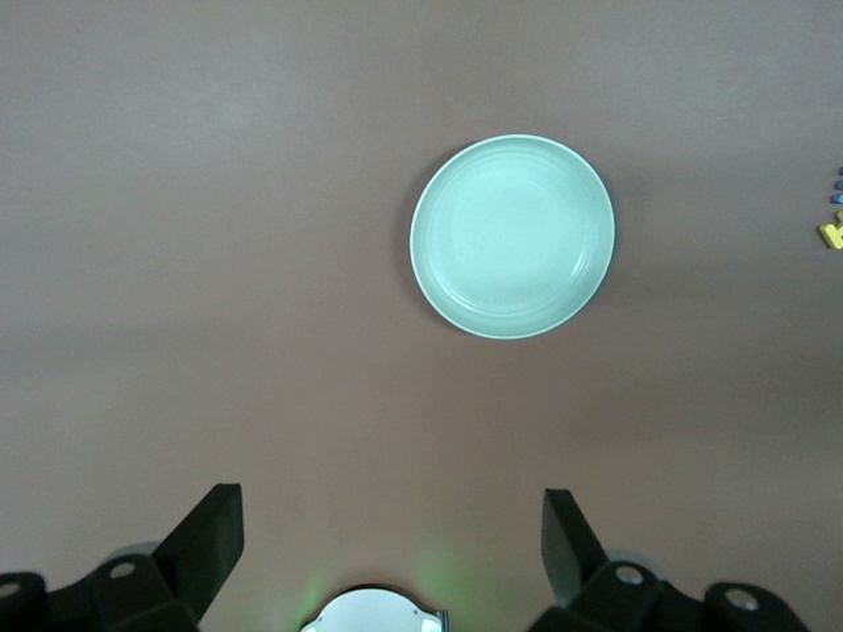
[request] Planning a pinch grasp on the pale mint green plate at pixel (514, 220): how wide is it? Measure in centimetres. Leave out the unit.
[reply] 19.8
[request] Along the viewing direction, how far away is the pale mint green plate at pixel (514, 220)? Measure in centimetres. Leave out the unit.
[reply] 51.0
